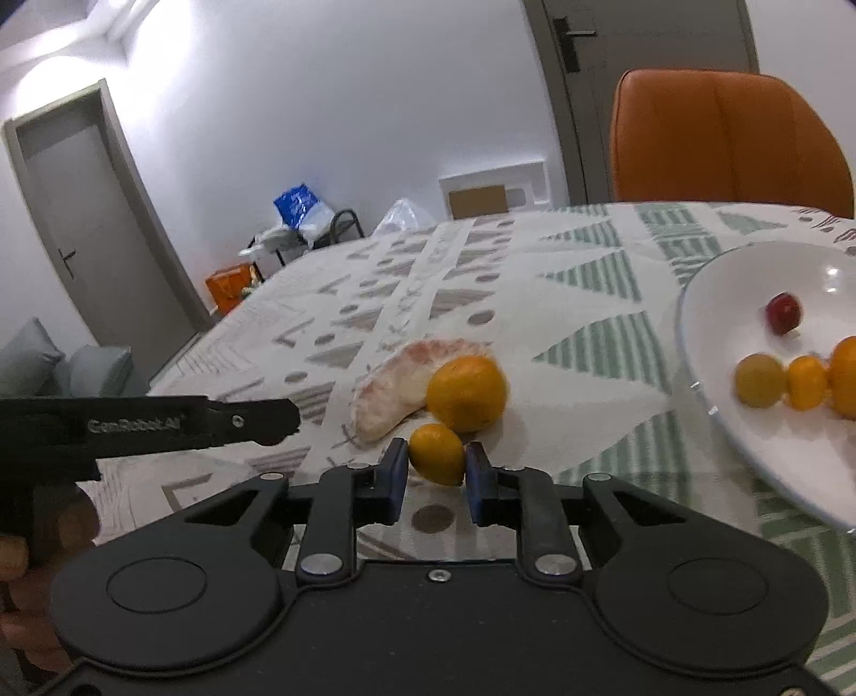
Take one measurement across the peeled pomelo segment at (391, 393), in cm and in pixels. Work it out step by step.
Real size ≈ 7.8 cm
Endpoints: (352, 423), (463, 339)
Size in pixels = √((463 − 352)² + (423 − 339)²) = 139 px
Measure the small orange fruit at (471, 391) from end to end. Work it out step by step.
Real size ≈ 3.8 cm
Endpoints: (433, 415), (502, 372)
Size in pixels = √((502 − 433)² + (415 − 372)²) = 81 px
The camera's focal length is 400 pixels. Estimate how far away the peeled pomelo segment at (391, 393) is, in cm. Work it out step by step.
Distance from the camera = focal length × real size / size in pixels = 400 × 7.8 / 139 = 22.4 cm
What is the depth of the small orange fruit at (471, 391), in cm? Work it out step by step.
Distance from the camera = focal length × real size / size in pixels = 400 × 3.8 / 81 = 18.8 cm
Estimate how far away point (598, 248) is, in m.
0.301
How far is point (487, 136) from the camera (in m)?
1.435
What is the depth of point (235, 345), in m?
0.362
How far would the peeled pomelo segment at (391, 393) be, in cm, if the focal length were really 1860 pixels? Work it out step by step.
Distance from the camera = focal length × real size / size in pixels = 1860 × 7.8 / 139 = 104.4 cm
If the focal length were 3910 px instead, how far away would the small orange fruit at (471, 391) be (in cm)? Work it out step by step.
Distance from the camera = focal length × real size / size in pixels = 3910 × 3.8 / 81 = 183.4 cm
